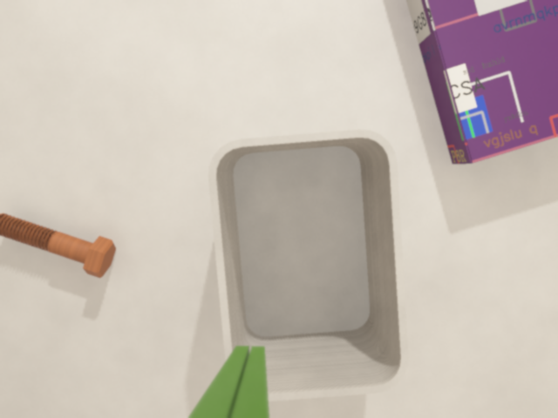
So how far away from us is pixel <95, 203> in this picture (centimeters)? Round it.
About 33 cm.
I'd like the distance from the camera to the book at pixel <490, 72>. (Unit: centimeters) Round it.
Maybe 29 cm.
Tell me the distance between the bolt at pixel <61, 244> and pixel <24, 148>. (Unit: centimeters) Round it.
roughly 8 cm
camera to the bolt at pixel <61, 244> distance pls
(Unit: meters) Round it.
0.31 m from the camera.
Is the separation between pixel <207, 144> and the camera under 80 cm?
yep
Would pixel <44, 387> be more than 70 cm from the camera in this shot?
nope
